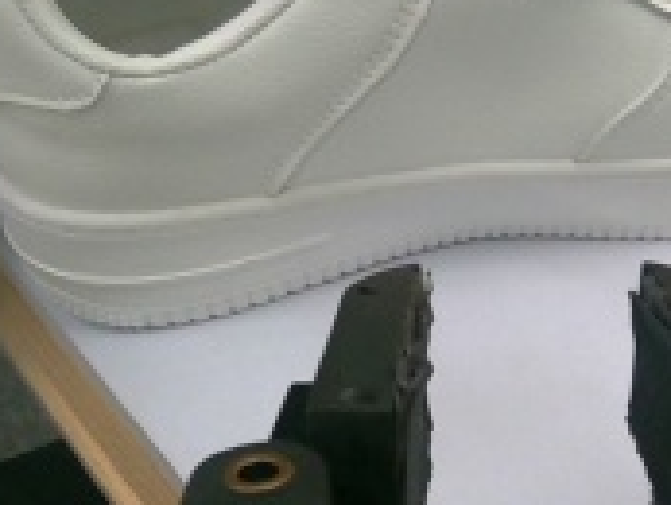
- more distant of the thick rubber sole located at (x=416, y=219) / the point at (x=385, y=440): thick rubber sole located at (x=416, y=219)
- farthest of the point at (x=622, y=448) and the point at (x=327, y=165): point at (x=327, y=165)
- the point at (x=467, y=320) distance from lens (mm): 228
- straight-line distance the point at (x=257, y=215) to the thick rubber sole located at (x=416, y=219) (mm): 44
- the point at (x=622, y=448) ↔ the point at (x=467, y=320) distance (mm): 56
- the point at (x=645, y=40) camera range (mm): 210
